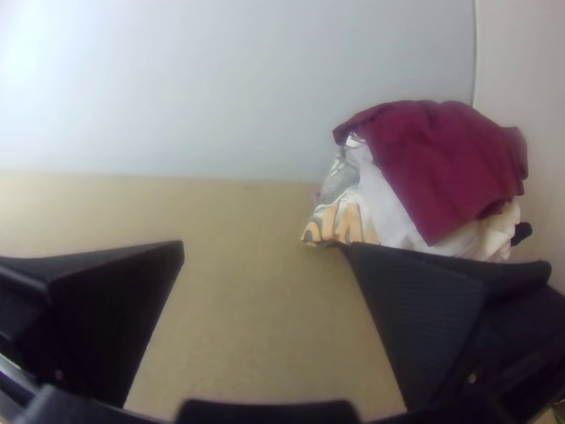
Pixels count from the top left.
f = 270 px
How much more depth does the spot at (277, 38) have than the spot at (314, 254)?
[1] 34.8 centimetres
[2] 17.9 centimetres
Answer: 2
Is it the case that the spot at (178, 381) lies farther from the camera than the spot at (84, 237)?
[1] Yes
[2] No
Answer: 2
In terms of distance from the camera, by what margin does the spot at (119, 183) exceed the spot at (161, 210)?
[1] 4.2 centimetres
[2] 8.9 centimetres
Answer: 2
